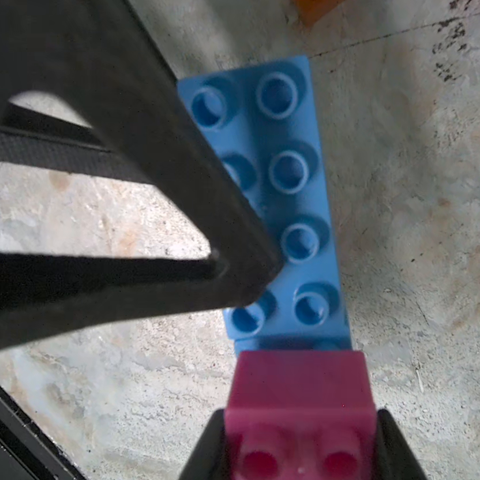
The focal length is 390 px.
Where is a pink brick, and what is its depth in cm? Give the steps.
Location: (299, 413)
Edge pixels: (228, 445), (373, 446)
Size in the image = sqrt((373 - 228)^2 + (446 - 445)^2) = 145 px
True size ≈ 3.0 cm
Depth = focal length * true size / size in the image = 390 * 3.0 / 145 = 8.1 cm
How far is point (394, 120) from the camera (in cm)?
16.6
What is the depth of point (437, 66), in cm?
16.2
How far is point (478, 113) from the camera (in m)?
0.17
